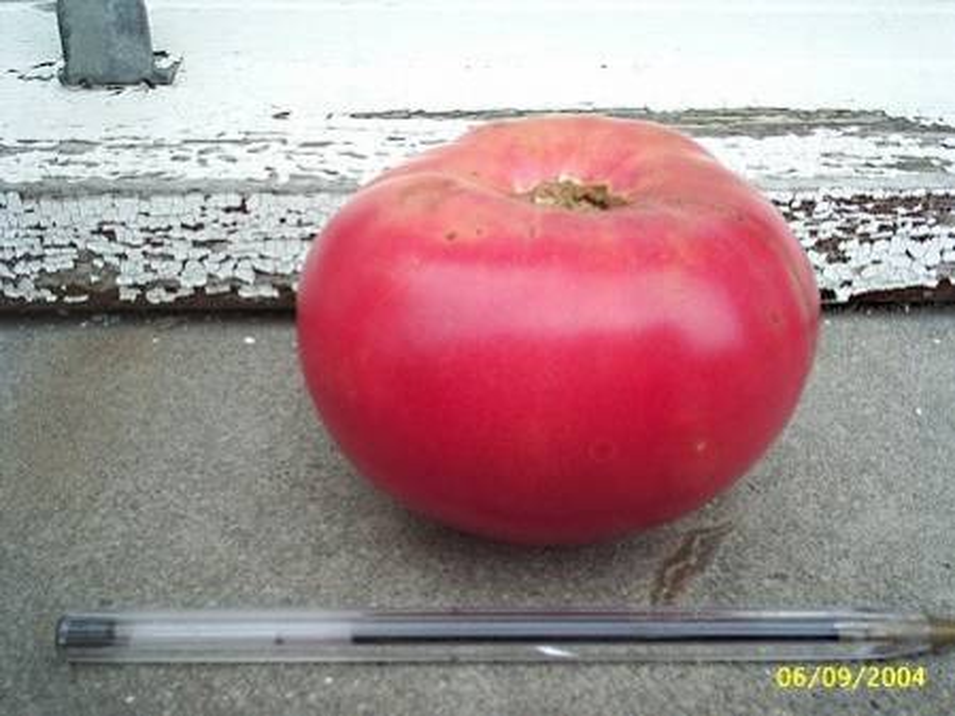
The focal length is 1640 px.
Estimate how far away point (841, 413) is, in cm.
34.9
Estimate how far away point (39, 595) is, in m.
0.287
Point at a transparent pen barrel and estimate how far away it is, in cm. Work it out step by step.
Position in the image: (492, 636)
Edge pixels: (58, 636), (926, 636)
Span in pixels = 926 - 58 = 868 px
Actual span ~ 14.5 cm
Distance = focal length * actual span / span in pixels = 1640 * 14.5 / 868 = 27.4 cm
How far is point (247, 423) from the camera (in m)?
0.344
